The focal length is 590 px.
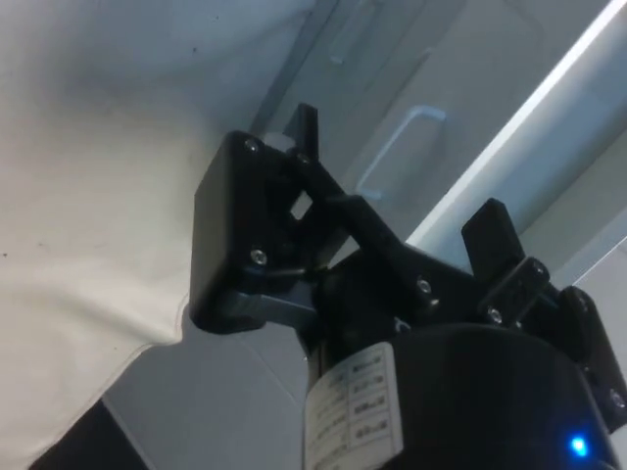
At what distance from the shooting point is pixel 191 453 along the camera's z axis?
5.127 ft

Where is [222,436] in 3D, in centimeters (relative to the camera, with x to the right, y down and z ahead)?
(-23.9, 49.2, 154.3)

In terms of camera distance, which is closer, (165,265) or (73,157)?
(73,157)

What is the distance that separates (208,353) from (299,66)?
112.1 cm

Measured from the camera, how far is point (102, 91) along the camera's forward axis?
0.477 m

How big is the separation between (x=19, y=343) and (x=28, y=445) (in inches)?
11.69

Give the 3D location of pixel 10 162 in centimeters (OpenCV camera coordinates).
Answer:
(-23.8, -6.5, 46.9)

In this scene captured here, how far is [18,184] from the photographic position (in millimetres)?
492

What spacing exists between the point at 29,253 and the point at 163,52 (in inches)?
9.14

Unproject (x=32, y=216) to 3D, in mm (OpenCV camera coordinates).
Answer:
(-251, -26, 532)

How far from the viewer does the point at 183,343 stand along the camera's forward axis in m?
1.623

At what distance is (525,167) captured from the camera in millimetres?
505

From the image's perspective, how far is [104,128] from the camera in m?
0.509

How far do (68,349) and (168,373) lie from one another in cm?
89.7

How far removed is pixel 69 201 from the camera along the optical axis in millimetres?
549

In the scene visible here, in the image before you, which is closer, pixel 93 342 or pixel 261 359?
pixel 93 342

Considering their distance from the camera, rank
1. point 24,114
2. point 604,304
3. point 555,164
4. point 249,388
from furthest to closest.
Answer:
1. point 249,388
2. point 604,304
3. point 555,164
4. point 24,114

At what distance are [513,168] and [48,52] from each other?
1.220 ft

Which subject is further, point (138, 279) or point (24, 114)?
point (138, 279)

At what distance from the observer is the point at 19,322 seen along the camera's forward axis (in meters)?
0.638

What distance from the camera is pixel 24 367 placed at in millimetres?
714

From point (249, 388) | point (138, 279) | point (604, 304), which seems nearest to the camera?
point (138, 279)

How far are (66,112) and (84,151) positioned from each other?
0.050 metres
